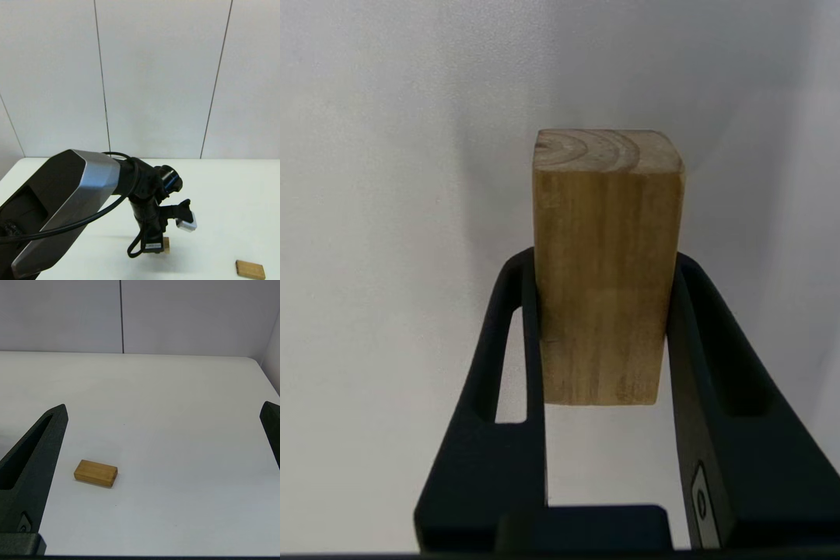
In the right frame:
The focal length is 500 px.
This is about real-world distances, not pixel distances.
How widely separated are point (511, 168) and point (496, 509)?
91 mm

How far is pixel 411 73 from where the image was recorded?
12.2 cm

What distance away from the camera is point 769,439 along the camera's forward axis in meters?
0.072

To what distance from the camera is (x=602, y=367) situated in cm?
11.3

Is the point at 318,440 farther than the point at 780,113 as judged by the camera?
Yes

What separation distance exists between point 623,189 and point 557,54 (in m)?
0.046

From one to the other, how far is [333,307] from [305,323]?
0.012m

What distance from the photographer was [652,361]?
11.3cm

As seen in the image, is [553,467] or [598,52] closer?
[598,52]

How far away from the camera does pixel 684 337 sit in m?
0.094

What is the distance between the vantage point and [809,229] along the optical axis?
0.456 feet

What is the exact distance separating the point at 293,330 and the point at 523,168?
0.298 ft

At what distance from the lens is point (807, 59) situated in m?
0.119

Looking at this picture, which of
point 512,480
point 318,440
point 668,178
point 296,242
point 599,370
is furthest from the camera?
point 318,440

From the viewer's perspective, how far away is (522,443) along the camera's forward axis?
0.073 meters

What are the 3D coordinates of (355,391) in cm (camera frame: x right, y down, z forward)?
(-6.9, 3.8, 17.0)

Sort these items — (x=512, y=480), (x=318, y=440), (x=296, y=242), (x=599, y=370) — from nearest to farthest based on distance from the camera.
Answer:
1. (x=512, y=480)
2. (x=599, y=370)
3. (x=296, y=242)
4. (x=318, y=440)

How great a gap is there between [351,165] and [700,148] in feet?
0.299

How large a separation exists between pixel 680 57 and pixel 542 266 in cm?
6.2

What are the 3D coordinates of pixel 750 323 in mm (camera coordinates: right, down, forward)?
(59, 14, 154)

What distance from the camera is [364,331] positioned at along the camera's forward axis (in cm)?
15.8

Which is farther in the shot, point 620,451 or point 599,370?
point 620,451

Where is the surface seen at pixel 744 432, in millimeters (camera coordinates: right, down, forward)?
(27, 22, 73)
